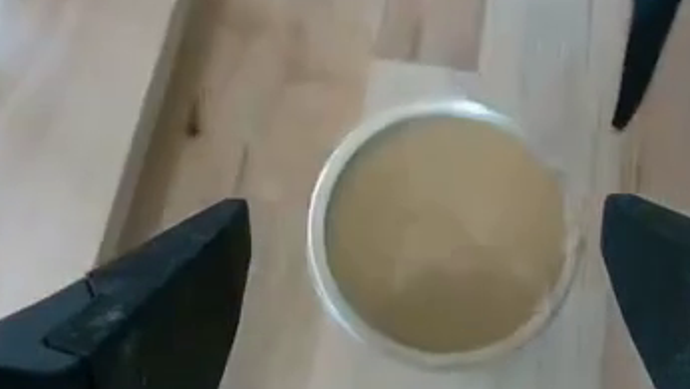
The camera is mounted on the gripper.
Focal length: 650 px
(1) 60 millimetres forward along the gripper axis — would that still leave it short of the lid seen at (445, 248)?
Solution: Nope.
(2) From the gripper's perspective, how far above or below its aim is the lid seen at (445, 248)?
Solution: Down by 22 millimetres.
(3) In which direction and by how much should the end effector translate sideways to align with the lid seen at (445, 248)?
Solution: Right by 9 millimetres.
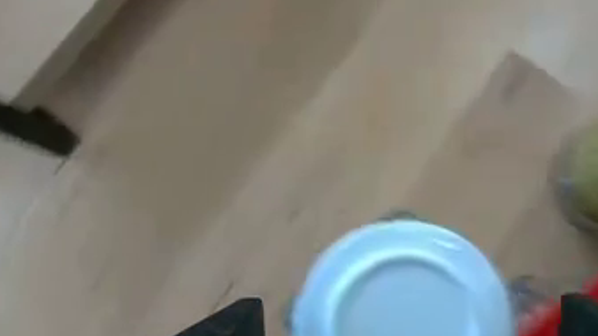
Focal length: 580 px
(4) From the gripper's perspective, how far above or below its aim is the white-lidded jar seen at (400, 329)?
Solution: Down by 6 millimetres.
